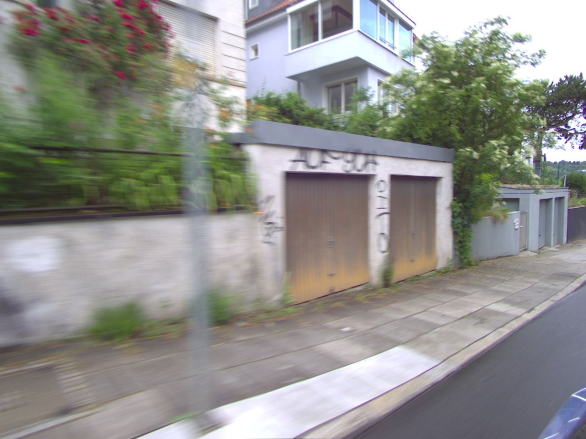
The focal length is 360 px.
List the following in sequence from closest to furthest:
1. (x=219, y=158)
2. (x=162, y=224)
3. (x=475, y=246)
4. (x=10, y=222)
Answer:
(x=10, y=222), (x=162, y=224), (x=219, y=158), (x=475, y=246)

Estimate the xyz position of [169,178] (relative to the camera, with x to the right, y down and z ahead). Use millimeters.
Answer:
(-1484, -474, 4352)

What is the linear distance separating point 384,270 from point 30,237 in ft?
18.3

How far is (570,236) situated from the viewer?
64.7 feet

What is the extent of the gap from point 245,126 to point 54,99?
90.8 inches

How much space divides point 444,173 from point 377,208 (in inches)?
107

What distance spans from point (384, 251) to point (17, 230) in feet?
18.6

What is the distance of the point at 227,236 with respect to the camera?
4.64m

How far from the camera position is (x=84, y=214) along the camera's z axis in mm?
3503

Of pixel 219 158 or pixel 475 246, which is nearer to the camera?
pixel 219 158

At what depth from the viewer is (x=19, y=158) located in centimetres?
331

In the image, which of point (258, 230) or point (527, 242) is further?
point (527, 242)

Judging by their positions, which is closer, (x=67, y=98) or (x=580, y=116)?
(x=67, y=98)

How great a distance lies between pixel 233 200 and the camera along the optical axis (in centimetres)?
484

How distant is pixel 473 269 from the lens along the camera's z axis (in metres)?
9.06

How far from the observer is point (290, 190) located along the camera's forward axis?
215 inches

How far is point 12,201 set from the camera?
337cm

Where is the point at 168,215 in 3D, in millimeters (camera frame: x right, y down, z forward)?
(-1419, -45, 4153)

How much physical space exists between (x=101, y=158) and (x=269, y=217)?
214cm

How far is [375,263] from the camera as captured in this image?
6.95 m

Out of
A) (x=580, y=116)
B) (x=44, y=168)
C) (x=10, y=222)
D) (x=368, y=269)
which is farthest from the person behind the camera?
(x=580, y=116)

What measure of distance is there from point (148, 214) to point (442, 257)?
7141 mm

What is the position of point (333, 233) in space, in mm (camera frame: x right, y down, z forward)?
(683, 228, 6156)
